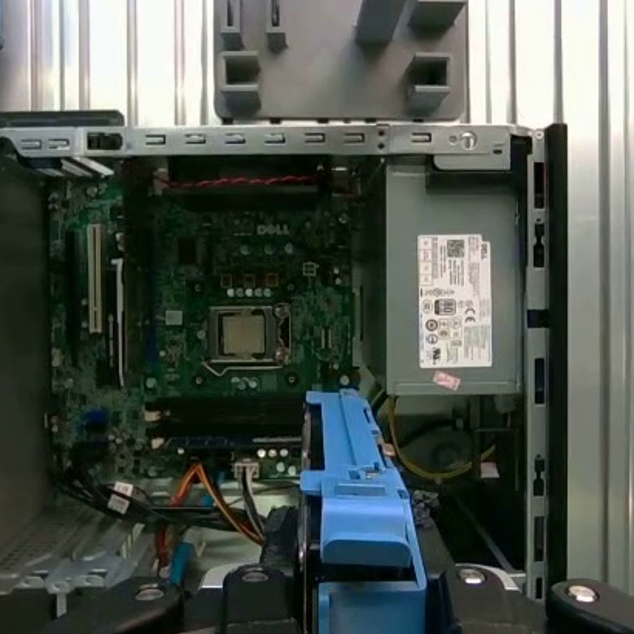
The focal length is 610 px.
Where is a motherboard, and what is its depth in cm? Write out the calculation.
Pixel: (206, 308)
Edges: (51, 327), (353, 327)
Span in pixels = 353 - 51 = 302 px
Actual span ~ 24.3 cm
Distance from the camera = focal length * actual span / span in pixels = 610 * 24.3 / 302 = 49.1 cm
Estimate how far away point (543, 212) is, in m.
0.348
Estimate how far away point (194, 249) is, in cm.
49.1
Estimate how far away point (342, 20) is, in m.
0.501
